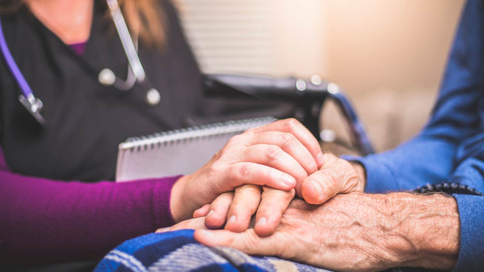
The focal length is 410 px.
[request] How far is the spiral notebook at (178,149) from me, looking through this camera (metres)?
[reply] Approx. 0.427 metres.
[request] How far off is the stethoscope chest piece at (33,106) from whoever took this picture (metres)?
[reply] Approx. 0.457 metres.
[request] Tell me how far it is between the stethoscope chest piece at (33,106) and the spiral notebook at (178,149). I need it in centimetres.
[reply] Approx. 17.7 centimetres.
